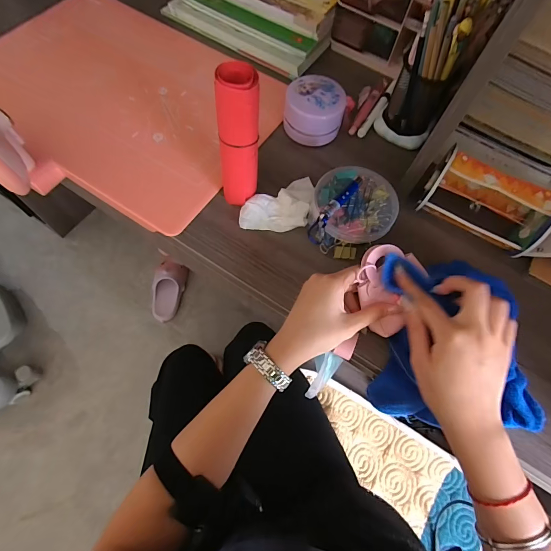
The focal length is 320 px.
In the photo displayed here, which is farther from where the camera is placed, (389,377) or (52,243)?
(52,243)

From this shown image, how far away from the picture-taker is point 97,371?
104.0 cm

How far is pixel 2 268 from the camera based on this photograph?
118.7 centimetres

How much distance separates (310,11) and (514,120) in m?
0.345

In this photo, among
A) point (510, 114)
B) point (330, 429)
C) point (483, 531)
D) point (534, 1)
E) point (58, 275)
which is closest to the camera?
point (534, 1)

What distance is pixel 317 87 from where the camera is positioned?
0.443 m

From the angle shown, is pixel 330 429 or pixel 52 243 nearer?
pixel 330 429

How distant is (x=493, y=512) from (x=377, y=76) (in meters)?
0.588

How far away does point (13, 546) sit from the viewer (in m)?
0.868

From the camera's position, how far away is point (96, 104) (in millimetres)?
483

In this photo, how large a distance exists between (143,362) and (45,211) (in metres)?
0.596

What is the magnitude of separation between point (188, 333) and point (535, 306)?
96.1 cm

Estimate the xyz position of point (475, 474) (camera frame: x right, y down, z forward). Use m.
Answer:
(0.170, 0.170, 0.276)

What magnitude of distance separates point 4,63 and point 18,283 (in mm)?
918

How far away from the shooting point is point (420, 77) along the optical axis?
40.4 cm

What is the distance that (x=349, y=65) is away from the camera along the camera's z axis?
0.553m

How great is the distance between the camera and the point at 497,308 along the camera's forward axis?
0.941ft

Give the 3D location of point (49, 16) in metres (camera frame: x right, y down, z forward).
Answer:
(-0.395, -0.451, 0.565)

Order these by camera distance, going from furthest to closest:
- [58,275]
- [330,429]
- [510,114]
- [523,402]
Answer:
1. [58,275]
2. [330,429]
3. [510,114]
4. [523,402]

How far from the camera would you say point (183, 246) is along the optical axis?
407 millimetres

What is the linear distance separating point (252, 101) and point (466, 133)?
31.9 cm

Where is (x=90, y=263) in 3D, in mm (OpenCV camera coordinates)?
(-683, -45, 1198)

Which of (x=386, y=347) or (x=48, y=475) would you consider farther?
(x=48, y=475)
